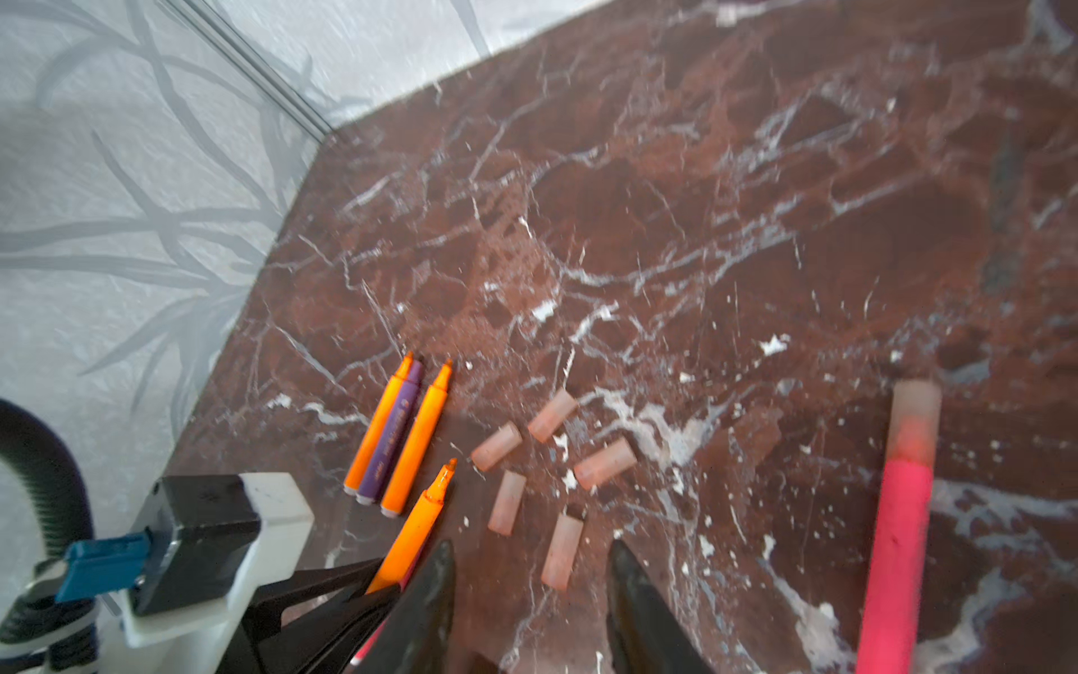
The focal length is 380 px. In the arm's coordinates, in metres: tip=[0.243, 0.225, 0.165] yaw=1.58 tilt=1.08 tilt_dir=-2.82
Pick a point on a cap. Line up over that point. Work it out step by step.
Cap: pixel (916, 409)
Where the gripper would land: (656, 565)
Error right in the image ≈ 0.128 m
Error up in the image ≈ 0.056 m
Image right, in the arm's axes = (cos(yaw), sin(yaw)) = (cos(1.58), sin(1.58)) = (-0.009, 1.000)
Image up, in the arm's axes = (-sin(yaw), cos(yaw)) = (-1.000, -0.009)
Move = error right × image right + error up × image up = 0.128 × (-0.009, 1.000) + 0.056 × (-1.000, -0.009) = (-0.057, 0.127) m
Goal = tip + move = (0.243, 0.225) + (-0.057, 0.127) = (0.186, 0.352) m
Distance to move = √((-0.057)² + 0.127²) = 0.139 m
Lined up before moving (within 0.02 m)? 0.139 ≥ 0.02, so no
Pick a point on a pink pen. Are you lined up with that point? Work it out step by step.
Pink pen: pixel (899, 526)
Where the gripper would land: (656, 565)
Error right in the image ≈ 0.104 m
Error up in the image ≈ 0.012 m
Image right, in the arm's axes = (cos(yaw), sin(yaw)) = (cos(1.58), sin(1.58)) = (-0.009, 1.000)
Image up, in the arm's axes = (-sin(yaw), cos(yaw)) = (-1.000, -0.009)
Move = error right × image right + error up × image up = 0.104 × (-0.009, 1.000) + 0.012 × (-1.000, -0.009) = (-0.013, 0.104) m
Goal = tip + move = (0.243, 0.225) + (-0.013, 0.104) = (0.230, 0.329) m
Distance to move = √((-0.013)² + 0.104²) = 0.105 m
Lined up (within 0.02 m)? 0.105 ≥ 0.02, so no
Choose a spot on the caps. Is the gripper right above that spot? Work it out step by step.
Caps: pixel (563, 551)
Where the gripper would land: (656, 565)
Error right in the image ≈ -0.054 m
Error up in the image ≈ 0.008 m
Image right, in the arm's axes = (cos(yaw), sin(yaw)) = (cos(1.58), sin(1.58)) = (-0.009, 1.000)
Image up, in the arm's axes = (-sin(yaw), cos(yaw)) = (-1.000, -0.009)
Move = error right × image right + error up × image up = -0.054 × (-0.009, 1.000) + 0.008 × (-1.000, -0.009) = (-0.008, -0.054) m
Goal = tip + move = (0.243, 0.225) + (-0.008, -0.054) = (0.235, 0.171) m
Distance to move = √((-0.008)² + (-0.054)²) = 0.055 m
Lined up (within 0.02 m)? 0.055 ≥ 0.02, so no
